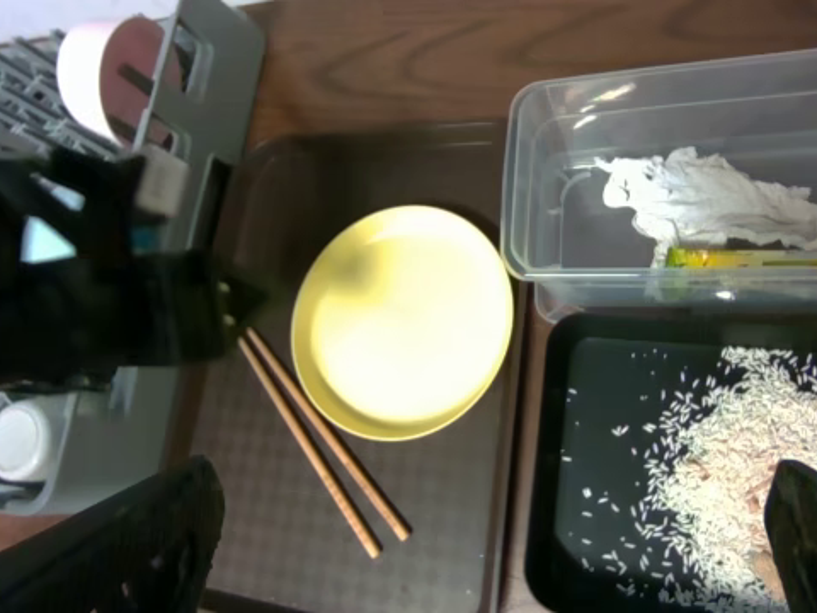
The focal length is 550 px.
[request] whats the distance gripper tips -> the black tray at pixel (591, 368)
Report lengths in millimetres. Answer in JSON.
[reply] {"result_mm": 309}
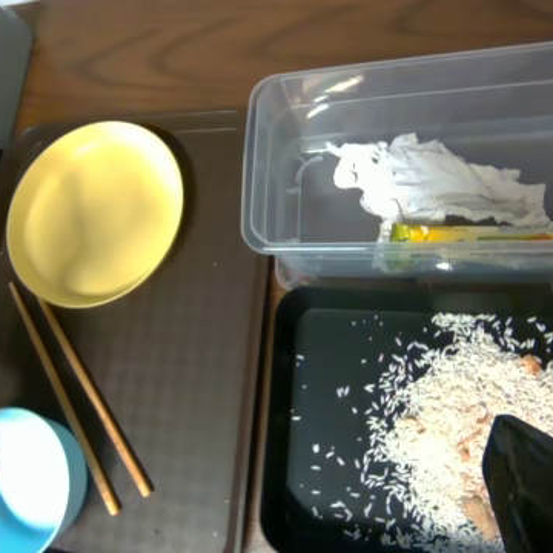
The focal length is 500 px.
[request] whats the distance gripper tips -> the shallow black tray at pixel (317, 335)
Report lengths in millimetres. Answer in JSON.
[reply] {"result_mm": 308}
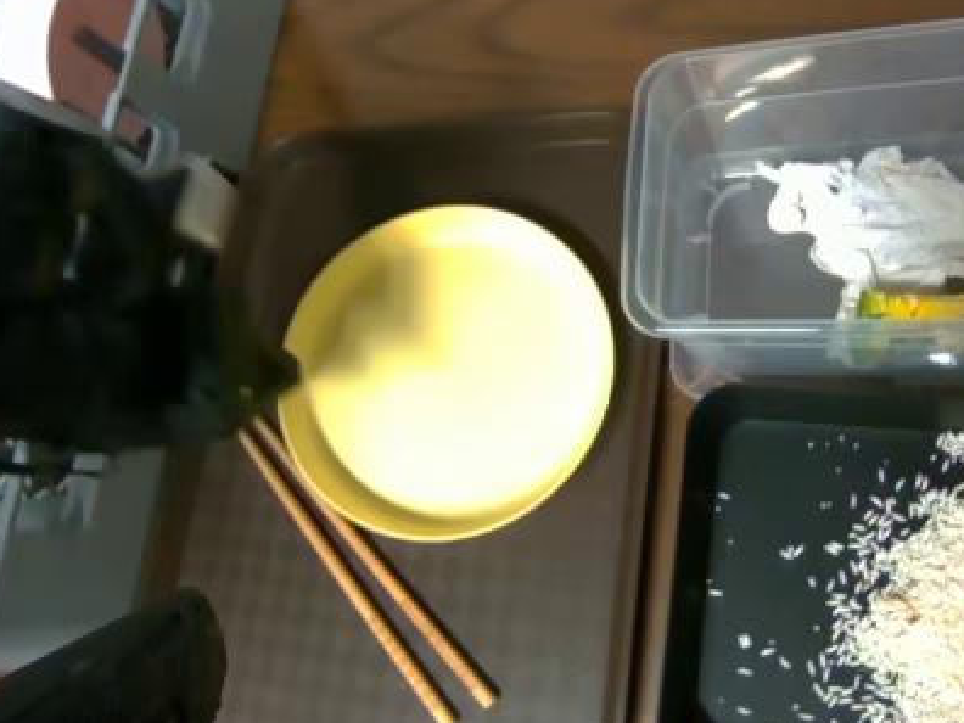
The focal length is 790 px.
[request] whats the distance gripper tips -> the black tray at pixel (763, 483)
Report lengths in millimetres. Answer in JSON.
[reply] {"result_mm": 307}
